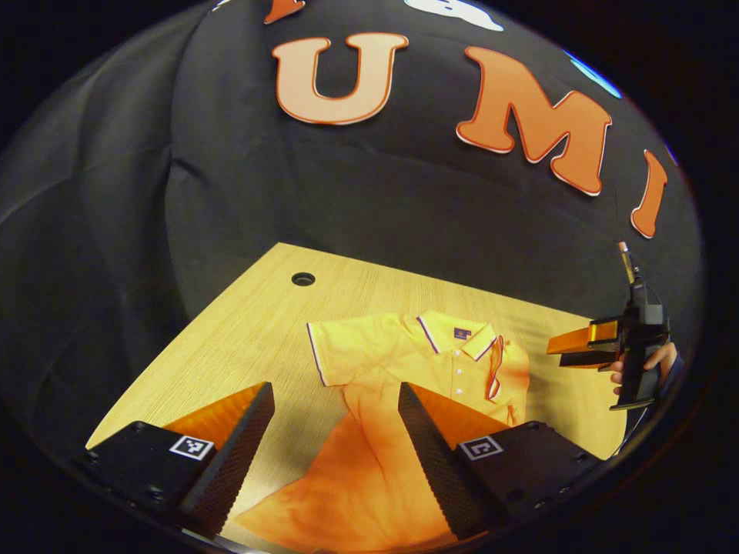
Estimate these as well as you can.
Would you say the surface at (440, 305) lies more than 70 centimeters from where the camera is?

Nope.

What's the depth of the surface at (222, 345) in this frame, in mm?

Maybe 357 millimeters.

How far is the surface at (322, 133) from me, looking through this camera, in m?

The depth is 0.463 meters.

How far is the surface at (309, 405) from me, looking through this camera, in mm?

Approximately 302 millimeters.

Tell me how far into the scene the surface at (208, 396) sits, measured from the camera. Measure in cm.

Close to 26.9 centimeters.

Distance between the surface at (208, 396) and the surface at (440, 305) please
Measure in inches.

About 19.5 inches apart.

